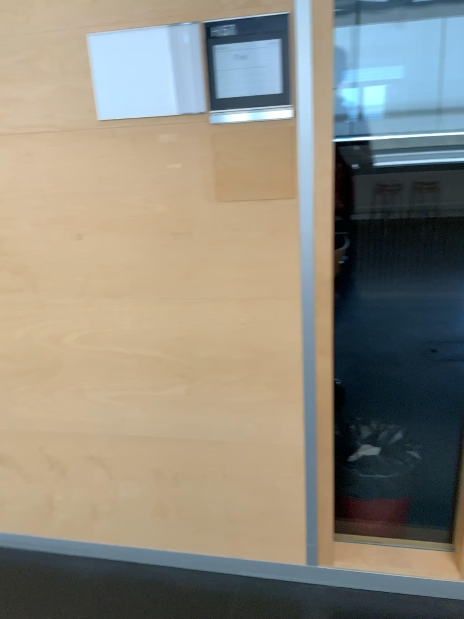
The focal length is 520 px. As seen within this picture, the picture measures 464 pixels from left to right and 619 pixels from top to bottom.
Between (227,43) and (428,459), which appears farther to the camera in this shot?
(428,459)

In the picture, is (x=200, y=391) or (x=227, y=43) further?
(x=200, y=391)

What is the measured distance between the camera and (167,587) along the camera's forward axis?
184 centimetres

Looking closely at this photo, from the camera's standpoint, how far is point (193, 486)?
5.85 ft

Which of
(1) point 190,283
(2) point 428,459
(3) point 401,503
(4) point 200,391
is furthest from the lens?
(2) point 428,459

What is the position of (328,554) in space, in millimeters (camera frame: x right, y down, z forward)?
(347, 891, 1845)

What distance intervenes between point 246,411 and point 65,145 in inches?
37.6

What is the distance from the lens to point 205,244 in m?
1.48

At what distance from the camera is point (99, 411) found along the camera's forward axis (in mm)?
1740

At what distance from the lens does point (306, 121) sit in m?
1.32

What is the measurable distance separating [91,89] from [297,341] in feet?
2.93

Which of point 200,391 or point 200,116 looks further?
point 200,391

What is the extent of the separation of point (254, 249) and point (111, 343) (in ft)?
1.82

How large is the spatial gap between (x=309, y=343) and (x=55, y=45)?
3.52ft

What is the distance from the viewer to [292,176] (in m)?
1.37

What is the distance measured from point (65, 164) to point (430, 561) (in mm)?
1758

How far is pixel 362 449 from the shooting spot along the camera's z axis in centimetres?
255

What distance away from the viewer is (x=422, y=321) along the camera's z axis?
13.2 ft

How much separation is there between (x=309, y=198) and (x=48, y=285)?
83cm

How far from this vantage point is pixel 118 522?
6.23ft

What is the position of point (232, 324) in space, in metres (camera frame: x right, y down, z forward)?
(0.00, 0.06, 1.55)

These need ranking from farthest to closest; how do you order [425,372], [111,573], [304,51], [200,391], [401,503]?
[425,372], [401,503], [111,573], [200,391], [304,51]

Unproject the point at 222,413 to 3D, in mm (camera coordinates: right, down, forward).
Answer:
(-28, 354, 1662)
